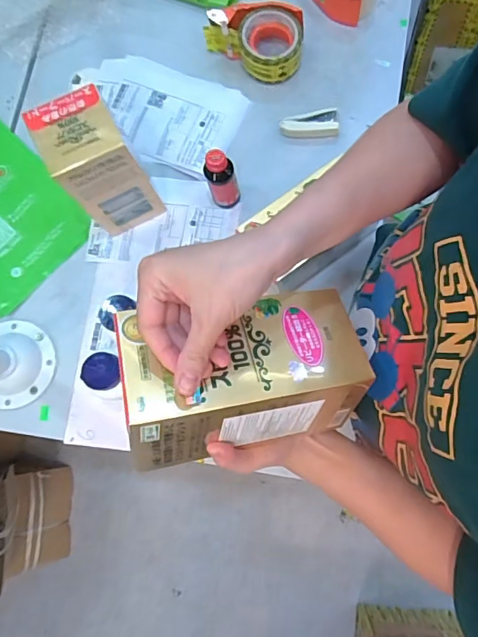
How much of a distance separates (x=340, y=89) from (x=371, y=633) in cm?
113.8

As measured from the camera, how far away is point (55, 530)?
1.392 metres

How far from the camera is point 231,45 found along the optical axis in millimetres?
753

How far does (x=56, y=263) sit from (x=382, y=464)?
1.873ft

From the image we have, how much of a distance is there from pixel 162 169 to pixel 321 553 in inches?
43.33

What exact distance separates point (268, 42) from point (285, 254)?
59.8cm

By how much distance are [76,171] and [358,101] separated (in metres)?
0.438

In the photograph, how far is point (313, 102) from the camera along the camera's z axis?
73.0 cm

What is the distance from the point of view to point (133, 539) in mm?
1369

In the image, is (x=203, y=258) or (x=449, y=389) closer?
(x=449, y=389)

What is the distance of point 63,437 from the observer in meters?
0.705

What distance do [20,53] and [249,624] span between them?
1.425 m

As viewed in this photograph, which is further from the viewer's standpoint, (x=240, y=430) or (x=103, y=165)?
(x=103, y=165)

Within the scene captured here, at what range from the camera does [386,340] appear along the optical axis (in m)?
0.376

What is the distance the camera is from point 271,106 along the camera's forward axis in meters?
0.743

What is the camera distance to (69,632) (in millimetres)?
1383

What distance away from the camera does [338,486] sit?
0.414 meters

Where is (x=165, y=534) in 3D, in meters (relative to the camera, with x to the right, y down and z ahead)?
(-0.193, 0.600, 1.351)

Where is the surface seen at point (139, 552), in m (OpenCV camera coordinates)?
(-0.266, 0.653, 1.365)

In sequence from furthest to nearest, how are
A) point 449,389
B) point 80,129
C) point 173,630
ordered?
1. point 173,630
2. point 80,129
3. point 449,389

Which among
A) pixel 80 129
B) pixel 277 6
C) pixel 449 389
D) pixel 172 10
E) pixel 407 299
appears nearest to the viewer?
pixel 449 389

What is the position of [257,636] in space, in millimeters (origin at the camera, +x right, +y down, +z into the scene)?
(59, 874, 1307)

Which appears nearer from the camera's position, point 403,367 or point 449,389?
point 449,389
